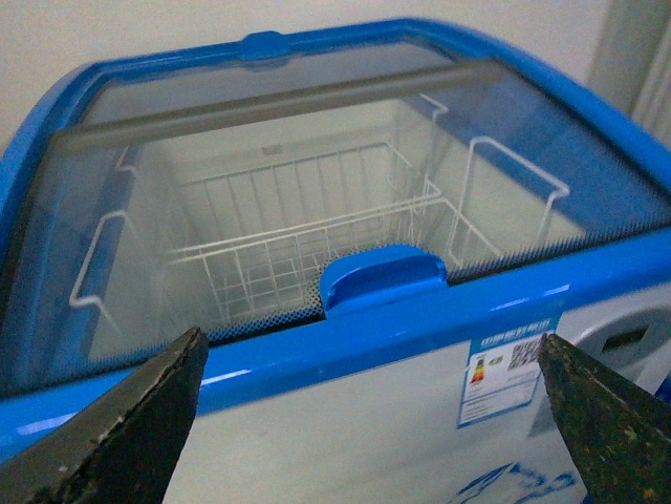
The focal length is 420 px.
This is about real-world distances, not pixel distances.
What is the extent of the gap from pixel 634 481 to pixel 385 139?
0.721 meters

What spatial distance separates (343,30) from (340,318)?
1.848 ft

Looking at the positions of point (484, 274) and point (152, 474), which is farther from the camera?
point (484, 274)

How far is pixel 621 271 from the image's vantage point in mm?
260

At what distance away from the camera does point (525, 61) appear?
0.462 m

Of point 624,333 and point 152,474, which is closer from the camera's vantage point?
point 152,474

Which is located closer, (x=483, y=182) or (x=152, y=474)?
(x=152, y=474)

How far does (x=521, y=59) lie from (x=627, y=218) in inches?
10.03

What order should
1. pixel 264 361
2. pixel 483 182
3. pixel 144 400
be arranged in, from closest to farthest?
pixel 144 400
pixel 264 361
pixel 483 182

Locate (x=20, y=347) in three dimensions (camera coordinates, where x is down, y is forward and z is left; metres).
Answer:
(0.054, 0.250, 0.190)

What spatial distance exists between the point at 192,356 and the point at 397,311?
16.9cm

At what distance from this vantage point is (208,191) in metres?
0.713

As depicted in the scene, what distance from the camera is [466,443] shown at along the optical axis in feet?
1.088

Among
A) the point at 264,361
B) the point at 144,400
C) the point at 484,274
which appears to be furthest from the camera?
the point at 484,274

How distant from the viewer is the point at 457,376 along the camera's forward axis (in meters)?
0.276

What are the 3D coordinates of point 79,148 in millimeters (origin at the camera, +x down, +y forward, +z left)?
(-100, 381, 235)

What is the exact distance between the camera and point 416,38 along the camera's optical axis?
63.7 cm

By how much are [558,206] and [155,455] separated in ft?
1.301

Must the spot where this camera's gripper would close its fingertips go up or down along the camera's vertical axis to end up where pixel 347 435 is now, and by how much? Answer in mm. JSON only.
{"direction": "down", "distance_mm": 96}

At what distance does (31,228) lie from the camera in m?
0.312

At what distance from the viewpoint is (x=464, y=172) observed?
532 millimetres

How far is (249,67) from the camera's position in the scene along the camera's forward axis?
0.554 m

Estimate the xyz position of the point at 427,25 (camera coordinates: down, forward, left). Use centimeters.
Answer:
(-35.0, 62.8, -13.9)

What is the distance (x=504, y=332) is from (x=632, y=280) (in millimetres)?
89

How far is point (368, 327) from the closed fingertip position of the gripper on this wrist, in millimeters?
137

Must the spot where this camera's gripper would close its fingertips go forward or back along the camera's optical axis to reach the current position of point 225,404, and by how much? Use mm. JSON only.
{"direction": "forward", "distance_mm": 122}

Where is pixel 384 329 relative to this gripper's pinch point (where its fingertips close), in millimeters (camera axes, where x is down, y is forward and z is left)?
(19, 134, -19)
